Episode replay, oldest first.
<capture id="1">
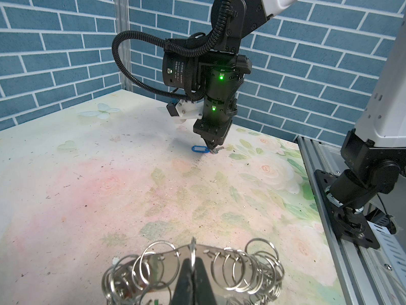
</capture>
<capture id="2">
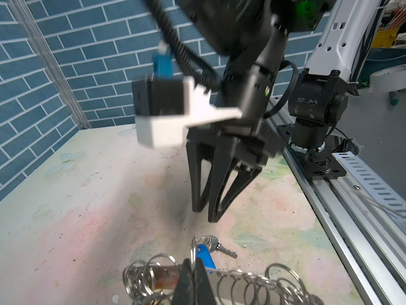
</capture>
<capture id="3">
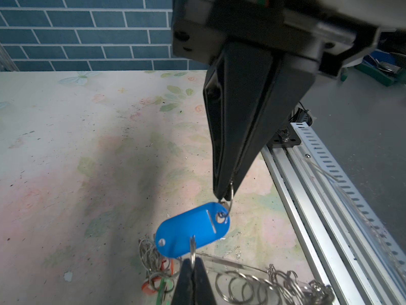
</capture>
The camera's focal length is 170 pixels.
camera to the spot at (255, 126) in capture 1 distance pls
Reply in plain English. The depth is 0.683 m.
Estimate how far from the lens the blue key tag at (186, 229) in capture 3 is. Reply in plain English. It's 0.110 m away.
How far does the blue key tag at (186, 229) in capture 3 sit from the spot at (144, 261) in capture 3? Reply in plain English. Close to 0.142 m.
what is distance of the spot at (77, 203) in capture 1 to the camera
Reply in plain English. Its depth is about 0.262 m.
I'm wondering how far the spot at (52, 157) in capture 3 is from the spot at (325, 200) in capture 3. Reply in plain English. ~0.491 m
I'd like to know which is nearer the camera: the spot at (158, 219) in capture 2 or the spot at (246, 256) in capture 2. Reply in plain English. That's the spot at (246, 256) in capture 2.
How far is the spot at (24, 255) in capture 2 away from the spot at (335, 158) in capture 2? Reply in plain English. Somewhere around 0.638 m.
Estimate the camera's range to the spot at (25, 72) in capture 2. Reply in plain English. 0.523 m, roughly.
